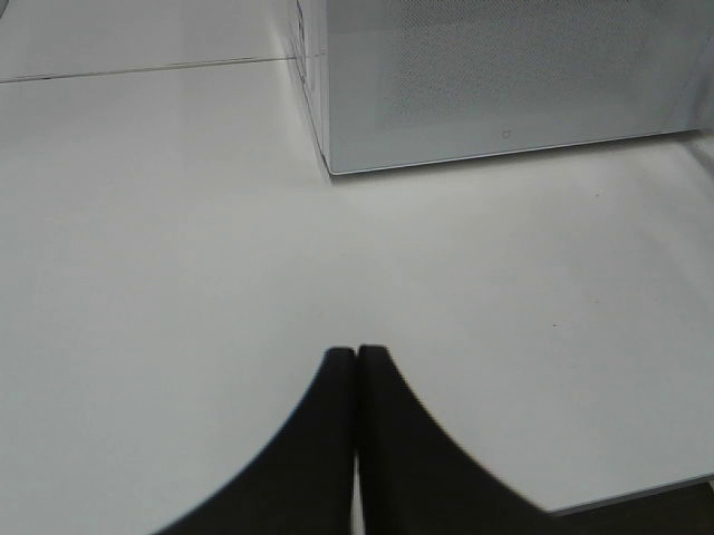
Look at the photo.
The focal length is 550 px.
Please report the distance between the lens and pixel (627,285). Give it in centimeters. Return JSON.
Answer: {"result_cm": 45.4}
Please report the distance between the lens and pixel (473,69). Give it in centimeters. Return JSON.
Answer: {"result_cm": 46.8}
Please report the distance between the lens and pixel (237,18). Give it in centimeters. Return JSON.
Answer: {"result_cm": 75.3}
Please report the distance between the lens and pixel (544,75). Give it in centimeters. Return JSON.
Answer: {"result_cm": 48.7}
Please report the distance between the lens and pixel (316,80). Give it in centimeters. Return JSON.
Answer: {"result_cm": 48.3}
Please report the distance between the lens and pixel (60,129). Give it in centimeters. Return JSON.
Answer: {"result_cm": 57.9}
